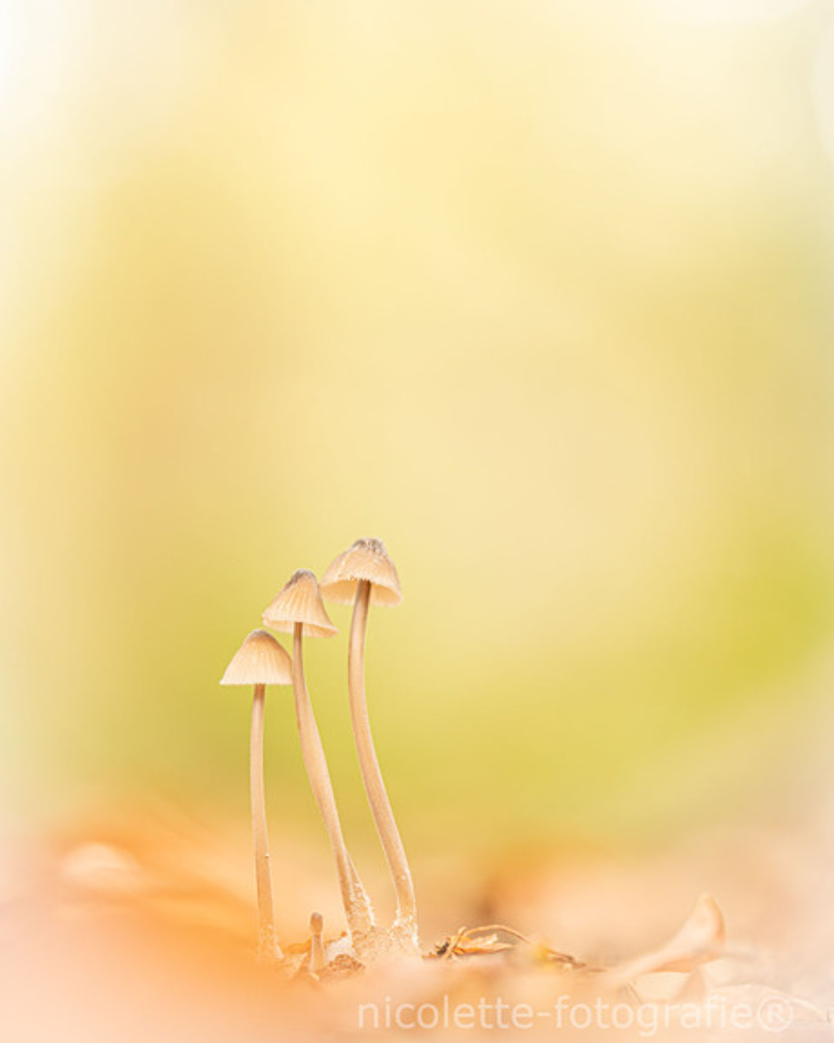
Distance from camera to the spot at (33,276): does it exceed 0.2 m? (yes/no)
yes

